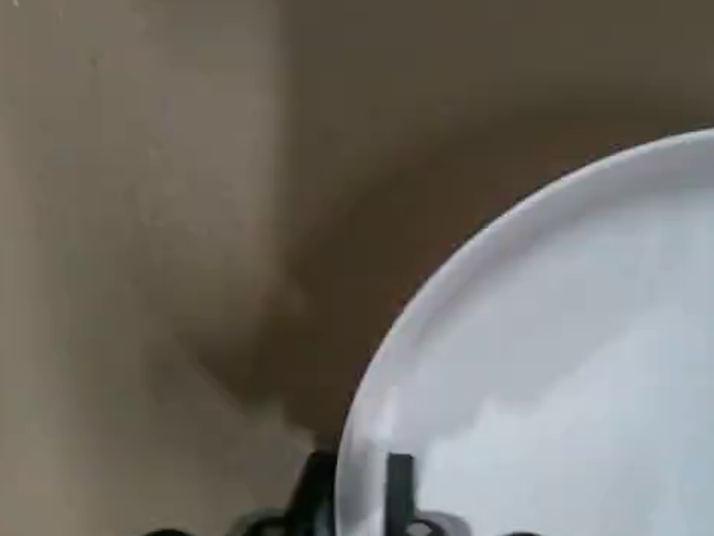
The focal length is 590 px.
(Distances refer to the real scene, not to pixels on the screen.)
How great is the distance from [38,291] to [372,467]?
9.3 cm

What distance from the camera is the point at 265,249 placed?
144 millimetres

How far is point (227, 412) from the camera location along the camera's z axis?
157 mm

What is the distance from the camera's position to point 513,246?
0.130 meters

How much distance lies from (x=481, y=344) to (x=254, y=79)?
0.079 meters

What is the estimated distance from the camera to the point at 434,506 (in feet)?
0.490

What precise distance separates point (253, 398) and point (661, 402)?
4.18 inches

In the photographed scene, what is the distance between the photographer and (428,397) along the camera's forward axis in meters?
0.141

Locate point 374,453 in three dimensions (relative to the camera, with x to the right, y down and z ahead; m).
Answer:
(0.004, 0.045, 0.140)

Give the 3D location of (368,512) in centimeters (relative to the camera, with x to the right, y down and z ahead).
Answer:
(0.3, 6.0, 14.2)

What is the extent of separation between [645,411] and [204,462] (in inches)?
4.66

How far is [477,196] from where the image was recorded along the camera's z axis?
139 mm

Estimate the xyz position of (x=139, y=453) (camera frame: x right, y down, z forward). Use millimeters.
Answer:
(-59, 51, 161)

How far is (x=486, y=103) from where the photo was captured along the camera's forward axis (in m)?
0.133

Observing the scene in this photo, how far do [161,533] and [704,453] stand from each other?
0.445ft

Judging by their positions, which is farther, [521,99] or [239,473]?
[239,473]

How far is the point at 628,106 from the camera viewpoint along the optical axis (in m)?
0.132

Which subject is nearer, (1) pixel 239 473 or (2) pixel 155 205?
(2) pixel 155 205

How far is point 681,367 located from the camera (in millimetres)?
142

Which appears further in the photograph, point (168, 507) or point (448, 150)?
point (168, 507)

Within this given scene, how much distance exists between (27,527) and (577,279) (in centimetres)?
16.5
